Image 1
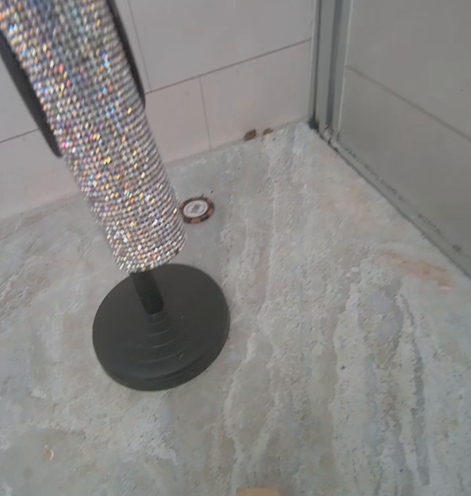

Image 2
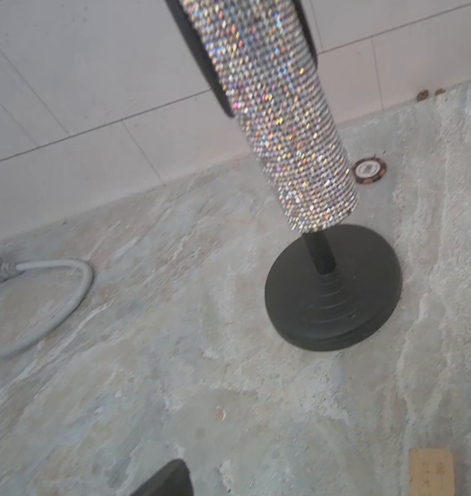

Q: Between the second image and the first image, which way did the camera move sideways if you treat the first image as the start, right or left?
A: left
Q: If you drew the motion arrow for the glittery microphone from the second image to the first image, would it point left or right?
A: left
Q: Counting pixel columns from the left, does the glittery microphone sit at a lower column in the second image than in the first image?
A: no
